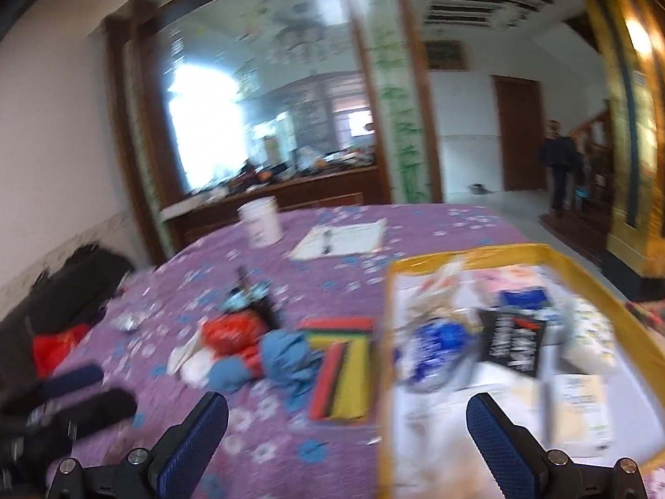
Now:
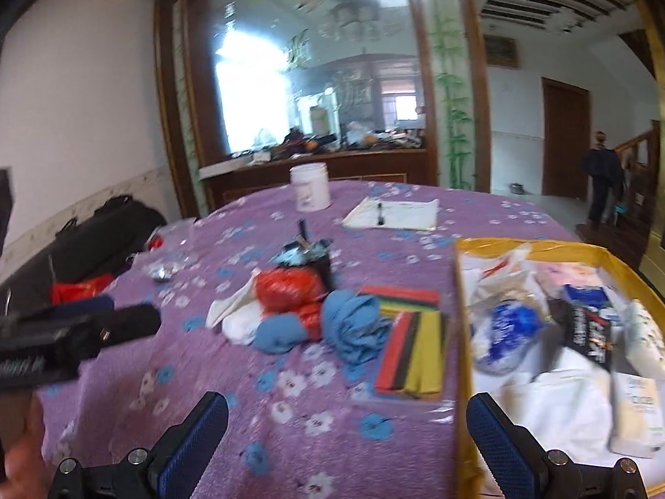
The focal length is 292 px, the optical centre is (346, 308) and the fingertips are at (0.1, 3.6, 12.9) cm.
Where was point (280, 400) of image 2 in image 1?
[232, 434]
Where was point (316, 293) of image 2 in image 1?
[256, 334]
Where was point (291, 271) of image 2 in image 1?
[233, 316]
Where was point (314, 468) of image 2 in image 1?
[261, 491]
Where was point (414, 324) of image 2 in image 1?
[343, 354]
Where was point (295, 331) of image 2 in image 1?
[240, 371]
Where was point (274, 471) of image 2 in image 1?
[228, 495]
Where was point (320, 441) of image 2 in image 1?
[265, 467]
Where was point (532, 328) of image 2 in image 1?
[458, 343]
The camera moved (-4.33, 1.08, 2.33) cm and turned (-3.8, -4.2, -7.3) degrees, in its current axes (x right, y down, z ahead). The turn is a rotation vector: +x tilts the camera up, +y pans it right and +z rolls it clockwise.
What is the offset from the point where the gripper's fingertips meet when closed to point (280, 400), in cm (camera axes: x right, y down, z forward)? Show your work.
Same point in image 1: (232, 434)
Lens distortion: too large to triangulate
Depth ~ 21.2 cm
Right of the camera ~ -5.0 cm
Down from the camera ~ 7.0 cm
Offset = (right, down, depth) - fingertips = (-5.0, 7.0, 21.2) - (0.1, 3.6, 12.9) = (-5.1, 3.4, 8.3) cm
If I closed now, would that point be between the fingertips? no
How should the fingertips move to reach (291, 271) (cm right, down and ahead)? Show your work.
Same point in image 1: (233, 316)
Lens distortion: too large to triangulate
Depth ~ 26.6 cm
Right of the camera ~ -5.1 cm
Down from the camera ~ -3.5 cm
Offset = (right, down, depth) - fingertips = (-5.1, -3.5, 26.6) - (0.1, 3.6, 12.9) = (-5.2, -7.1, 13.7) cm
If I closed now, would that point be between the fingertips? no
